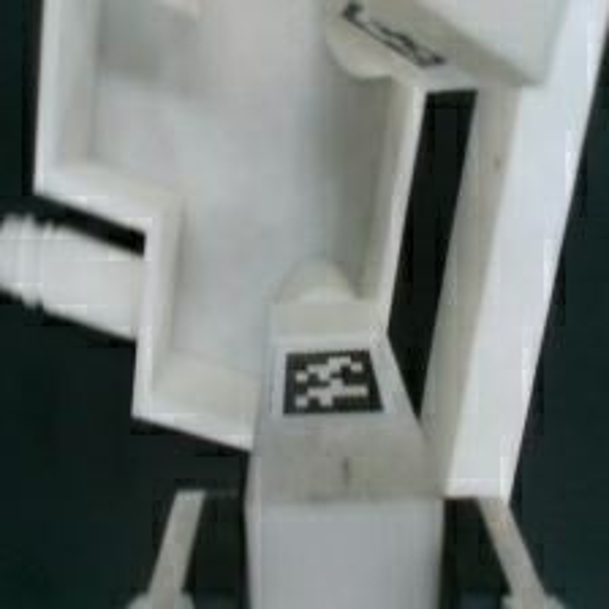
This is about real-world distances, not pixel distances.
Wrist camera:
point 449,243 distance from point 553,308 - 0.04 meters
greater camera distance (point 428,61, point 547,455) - point 547,455
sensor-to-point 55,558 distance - 0.16 meters
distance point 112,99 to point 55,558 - 0.10 meters
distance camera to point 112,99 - 0.14 meters
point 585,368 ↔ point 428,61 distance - 0.12 meters
